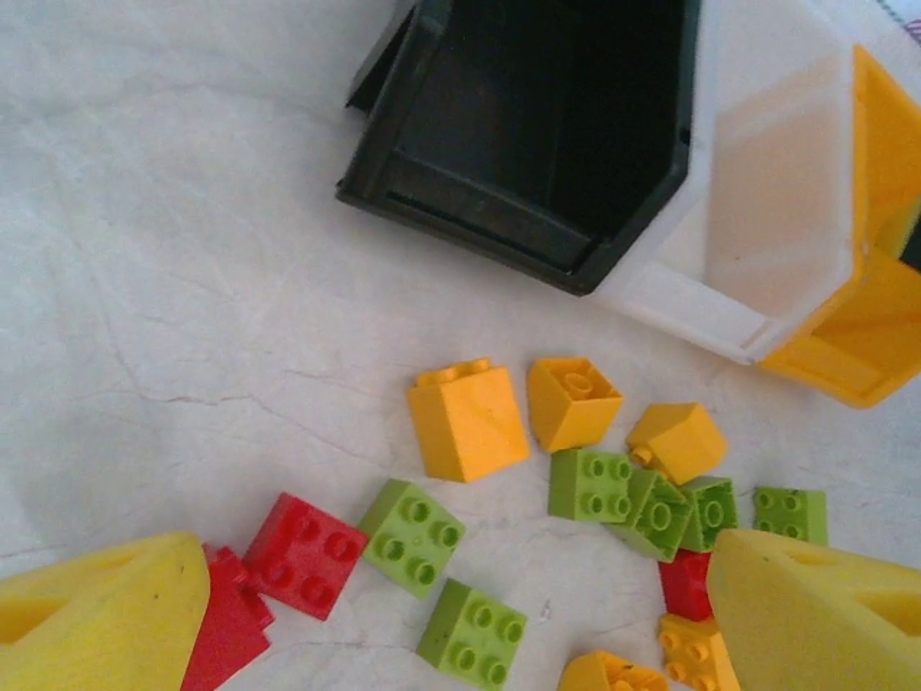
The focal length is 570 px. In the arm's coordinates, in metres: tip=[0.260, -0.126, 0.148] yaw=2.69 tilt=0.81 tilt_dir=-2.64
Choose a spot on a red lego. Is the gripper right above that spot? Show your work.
Red lego: at (302, 557)
Where the gripper would land: (270, 502)
Gap right in the picture ≈ 0.008 m
Gap up in the picture ≈ -0.017 m
Picture right, in the arm's axes = (cos(yaw), sin(yaw)) = (cos(2.69), sin(2.69)) = (-0.900, 0.436)
Picture up, in the arm's axes = (-sin(yaw), cos(yaw)) = (-0.436, -0.900)
Move = gap right × picture right + gap up × picture up = 0.008 × (-0.900, 0.436) + (-0.017) × (-0.436, -0.900) = (0.000, 0.019) m
New position = tip + move = (0.260, -0.126) + (0.000, 0.019) = (0.260, -0.107) m
Distance to move = √(0.000² + 0.019²) = 0.019 m
Lined up (within 0.02 m)? 0.019 < 0.02, so yes
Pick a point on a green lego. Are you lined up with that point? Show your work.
Green lego: at (590, 478)
Where the gripper would land: (270, 502)
Gap right in the picture ≈ 0.136 m
Gap up in the picture ≈ 0.005 m
Picture right, in the arm's axes = (cos(yaw), sin(yaw)) = (cos(2.69), sin(2.69)) = (-0.900, 0.436)
Picture up, in the arm's axes = (-sin(yaw), cos(yaw)) = (-0.436, -0.900)
Move = gap right × picture right + gap up × picture up = 0.136 × (-0.900, 0.436) + 0.005 × (-0.436, -0.900) = (-0.125, 0.055) m
New position = tip + move = (0.260, -0.126) + (-0.125, 0.055) = (0.135, -0.071) m
Distance to move = √((-0.125)² + 0.055²) = 0.137 m
Lined up (within 0.02 m)? 0.137 ≥ 0.02, so no
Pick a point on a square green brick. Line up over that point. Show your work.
Square green brick: at (413, 533)
Where the gripper would land: (270, 502)
Gap right in the picture ≈ 0.049 m
Gap up in the picture ≈ -0.013 m
Picture right, in the arm's axes = (cos(yaw), sin(yaw)) = (cos(2.69), sin(2.69)) = (-0.900, 0.436)
Picture up, in the arm's axes = (-sin(yaw), cos(yaw)) = (-0.436, -0.900)
Move = gap right × picture right + gap up × picture up = 0.049 × (-0.900, 0.436) + (-0.013) × (-0.436, -0.900) = (-0.038, 0.033) m
New position = tip + move = (0.260, -0.126) + (-0.038, 0.033) = (0.222, -0.093) m
Distance to move = √((-0.038)² + 0.033²) = 0.050 m
Lined up already (within 0.02 m)? 0.050 ≥ 0.02, so no
